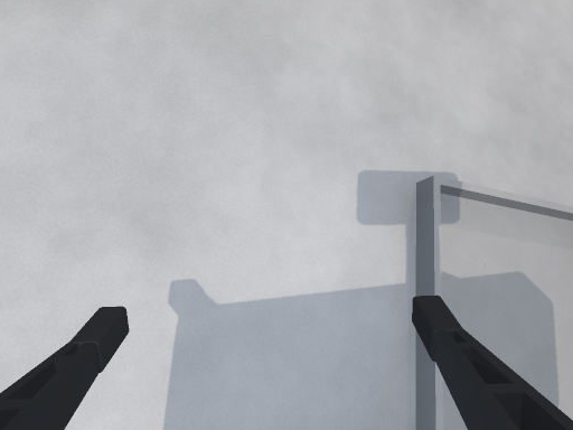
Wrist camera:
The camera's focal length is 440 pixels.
Is the tray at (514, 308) positioned less than 30 centimeters from the arm's fingertips?
Answer: yes
Is the point at (513, 161) positioned less than 30 centimeters from the arm's fingertips?
Answer: yes
Is the point at (20, 349) positioned less than 5 centimeters from the arm's fingertips?
Answer: no
